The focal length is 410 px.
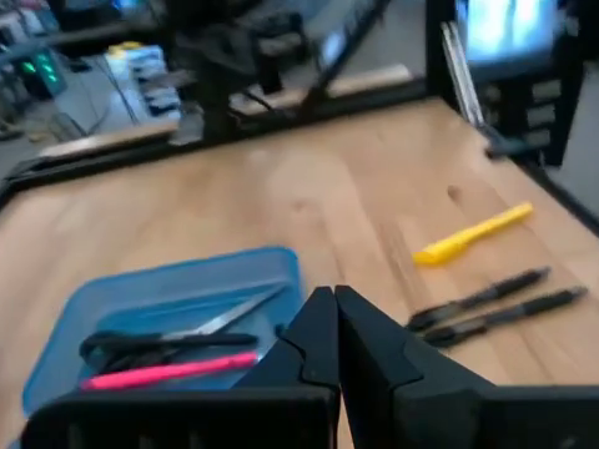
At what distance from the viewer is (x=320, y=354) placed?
0.224ft

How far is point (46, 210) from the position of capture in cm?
60.7

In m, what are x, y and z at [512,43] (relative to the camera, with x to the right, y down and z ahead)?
(0.360, -0.307, 0.690)

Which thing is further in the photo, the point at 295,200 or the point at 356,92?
the point at 356,92

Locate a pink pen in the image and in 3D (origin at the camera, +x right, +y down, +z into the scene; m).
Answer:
(166,372), at (-0.105, 0.117, 0.315)

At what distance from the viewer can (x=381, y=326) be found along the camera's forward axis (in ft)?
0.264

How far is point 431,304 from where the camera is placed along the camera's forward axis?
34.9cm

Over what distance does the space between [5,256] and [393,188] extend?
0.513 metres

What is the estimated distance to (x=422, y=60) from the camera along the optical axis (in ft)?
2.176

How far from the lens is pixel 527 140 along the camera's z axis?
732mm

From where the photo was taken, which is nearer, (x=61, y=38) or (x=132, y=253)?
(x=132, y=253)

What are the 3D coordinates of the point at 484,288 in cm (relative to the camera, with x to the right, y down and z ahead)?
(16.1, 5.6, 35.3)

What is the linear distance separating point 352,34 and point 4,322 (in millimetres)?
575

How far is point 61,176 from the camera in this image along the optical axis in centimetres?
67.3

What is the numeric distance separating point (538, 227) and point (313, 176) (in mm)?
272

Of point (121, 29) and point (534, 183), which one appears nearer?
point (534, 183)

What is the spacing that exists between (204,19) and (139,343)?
32.6cm

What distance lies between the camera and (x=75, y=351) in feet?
1.137
